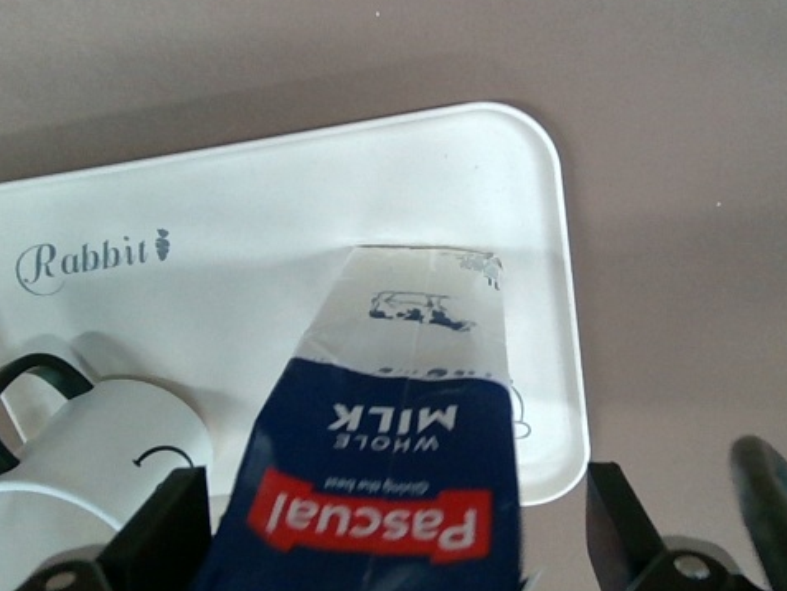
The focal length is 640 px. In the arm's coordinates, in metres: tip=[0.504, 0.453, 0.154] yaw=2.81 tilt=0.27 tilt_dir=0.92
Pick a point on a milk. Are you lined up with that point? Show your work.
Milk: at (378, 489)
Spot straight below the gripper: (433, 286)
Offset right in the picture ≈ -0.002 m
Offset up in the picture ≈ 0.009 m (measured in the arm's xy plane; from this camera angle, the point appears below the landing spot)
Picture right, in the arm's axes = (cos(yaw), sin(yaw)) = (cos(2.81), sin(2.81)) = (-0.946, 0.326)
Picture up, in the arm's axes = (-sin(yaw), cos(yaw)) = (-0.326, -0.946)
Move = offset right × picture right + offset up × picture up = -0.002 × (-0.946, 0.326) + 0.009 × (-0.326, -0.946) = (-0.001, -0.009) m
Target = tip + move = (0.504, 0.453) + (-0.001, -0.009) = (0.503, 0.444) m
Length of the move = √((-0.001)² + (-0.009)²) = 0.009 m
Lined up (within 0.02 m)? 0.009 < 0.02, so yes
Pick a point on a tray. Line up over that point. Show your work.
Tray: at (240, 208)
Spot straight below the gripper: (433, 286)
Offset right in the picture ≈ -0.093 m
Offset up in the picture ≈ 0.022 m
Picture right, in the arm's axes = (cos(yaw), sin(yaw)) = (cos(2.81), sin(2.81)) = (-0.946, 0.326)
Picture up, in the arm's axes = (-sin(yaw), cos(yaw)) = (-0.326, -0.946)
Move = offset right × picture right + offset up × picture up = -0.093 × (-0.946, 0.326) + 0.022 × (-0.326, -0.946) = (0.081, -0.051) m
Target = tip + move = (0.504, 0.453) + (0.081, -0.051) = (0.585, 0.402) m
Length of the move = √(0.081² + (-0.051)²) = 0.096 m
Lined up already (within 0.02 m)? 0.096 ≥ 0.02, so no
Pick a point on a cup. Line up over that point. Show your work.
Cup: at (91, 463)
Spot straight below the gripper: (433, 286)
Offset right in the picture ≈ -0.148 m
Offset up in the picture ≈ -0.072 m
Picture right, in the arm's axes = (cos(yaw), sin(yaw)) = (cos(2.81), sin(2.81)) = (-0.946, 0.326)
Picture up, in the arm's axes = (-sin(yaw), cos(yaw)) = (-0.326, -0.946)
Move = offset right × picture right + offset up × picture up = -0.148 × (-0.946, 0.326) + (-0.072) × (-0.326, -0.946) = (0.163, 0.020) m
Target = tip + move = (0.504, 0.453) + (0.163, 0.020) = (0.667, 0.473) m
Length of the move = √(0.163² + 0.020²) = 0.164 m
Lined up already (within 0.02 m)? 0.164 ≥ 0.02, so no
